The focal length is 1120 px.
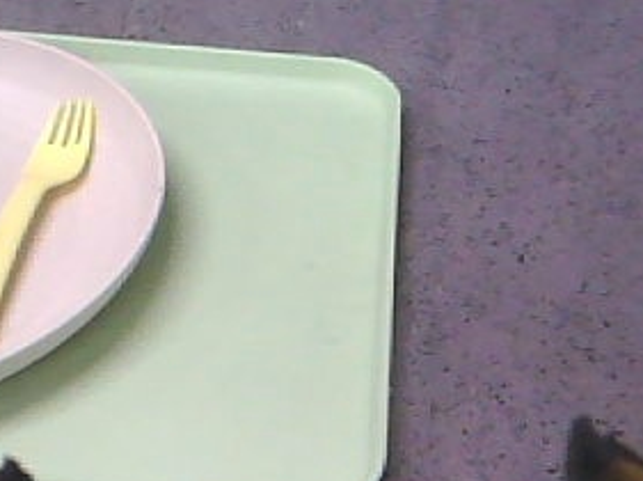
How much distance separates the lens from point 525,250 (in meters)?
0.453

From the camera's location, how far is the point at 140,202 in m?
0.439

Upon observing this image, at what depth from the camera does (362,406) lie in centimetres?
38.3

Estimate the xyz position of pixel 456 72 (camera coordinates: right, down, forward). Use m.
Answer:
(0.065, -0.081, 0.548)

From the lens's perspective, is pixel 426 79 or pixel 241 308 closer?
pixel 241 308

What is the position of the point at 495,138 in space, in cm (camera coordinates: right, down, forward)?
(7.8, -4.6, 50.8)

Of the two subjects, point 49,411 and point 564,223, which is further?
point 564,223

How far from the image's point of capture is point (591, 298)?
0.433 m

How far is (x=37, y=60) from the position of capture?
0.503 m

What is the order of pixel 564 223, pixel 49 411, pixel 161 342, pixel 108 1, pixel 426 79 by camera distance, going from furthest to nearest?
pixel 108 1 > pixel 426 79 > pixel 564 223 > pixel 161 342 > pixel 49 411

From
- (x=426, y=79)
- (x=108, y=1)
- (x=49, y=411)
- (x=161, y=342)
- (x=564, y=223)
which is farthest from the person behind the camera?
(x=108, y=1)

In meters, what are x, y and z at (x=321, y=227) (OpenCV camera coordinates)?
(0.000, -0.005, 0.453)

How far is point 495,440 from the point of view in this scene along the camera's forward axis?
38.0 cm

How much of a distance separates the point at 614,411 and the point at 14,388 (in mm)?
206

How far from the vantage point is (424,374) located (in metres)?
0.400

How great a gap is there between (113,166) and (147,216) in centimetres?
6.3

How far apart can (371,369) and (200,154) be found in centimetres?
14.3

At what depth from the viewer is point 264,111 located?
51.3 cm

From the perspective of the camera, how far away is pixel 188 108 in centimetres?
51.3

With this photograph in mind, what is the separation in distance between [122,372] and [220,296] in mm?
50

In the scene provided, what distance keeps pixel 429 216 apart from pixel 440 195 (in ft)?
0.049

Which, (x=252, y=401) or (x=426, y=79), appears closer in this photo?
(x=252, y=401)

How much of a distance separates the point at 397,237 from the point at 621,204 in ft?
0.319
